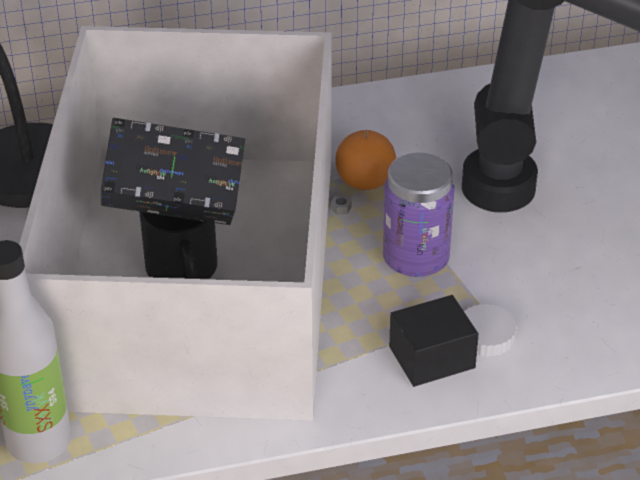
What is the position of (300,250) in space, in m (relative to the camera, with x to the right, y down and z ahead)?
(-0.020, 0.011, 1.630)

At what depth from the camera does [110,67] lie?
5.462 ft

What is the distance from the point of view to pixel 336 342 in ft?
5.039

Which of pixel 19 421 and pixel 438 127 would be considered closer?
pixel 19 421

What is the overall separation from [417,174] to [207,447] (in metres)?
0.338

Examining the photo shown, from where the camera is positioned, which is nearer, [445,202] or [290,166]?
[445,202]

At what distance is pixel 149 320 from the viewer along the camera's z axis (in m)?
1.384

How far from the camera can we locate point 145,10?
6.199 ft

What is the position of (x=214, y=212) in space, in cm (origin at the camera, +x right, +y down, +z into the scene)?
(-10.1, -2.6, 151.1)

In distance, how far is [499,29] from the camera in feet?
6.674

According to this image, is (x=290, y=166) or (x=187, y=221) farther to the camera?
(x=290, y=166)

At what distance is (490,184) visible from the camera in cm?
165.8

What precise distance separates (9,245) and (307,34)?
1.514ft

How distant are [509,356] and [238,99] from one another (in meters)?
0.410

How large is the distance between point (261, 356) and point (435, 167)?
281mm

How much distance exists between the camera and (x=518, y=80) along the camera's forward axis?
5.173 ft

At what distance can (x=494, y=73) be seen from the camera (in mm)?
1593

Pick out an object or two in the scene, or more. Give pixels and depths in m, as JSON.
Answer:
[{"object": "box", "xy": [172, 171], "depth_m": 1.496}, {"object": "jar", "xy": [418, 214], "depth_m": 1.540}]
